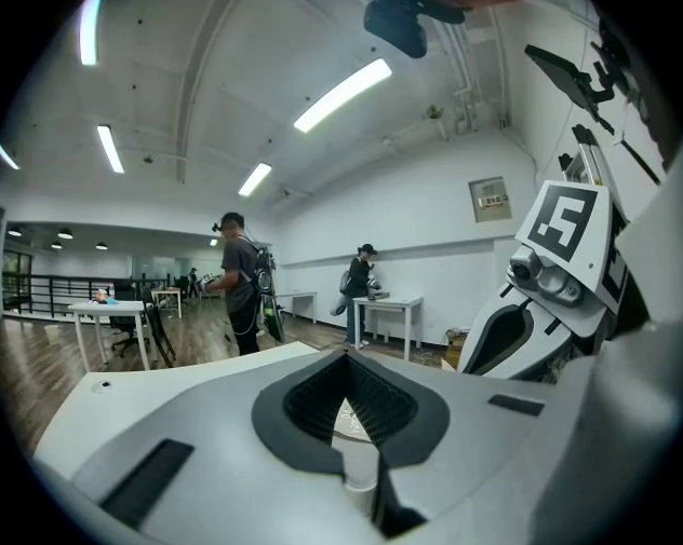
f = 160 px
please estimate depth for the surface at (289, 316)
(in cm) It's 423.3 centimeters away.
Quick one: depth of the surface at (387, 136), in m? About 1.861 meters from the camera.
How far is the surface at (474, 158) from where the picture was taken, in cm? The surface at (474, 158) sits about 154.7 centimeters away.
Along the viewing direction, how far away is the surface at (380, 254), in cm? Its depth is about 264.7 centimeters.
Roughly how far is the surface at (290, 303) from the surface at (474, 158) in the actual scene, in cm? I'd say 490.7 centimeters.
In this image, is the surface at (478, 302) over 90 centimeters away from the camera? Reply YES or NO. YES
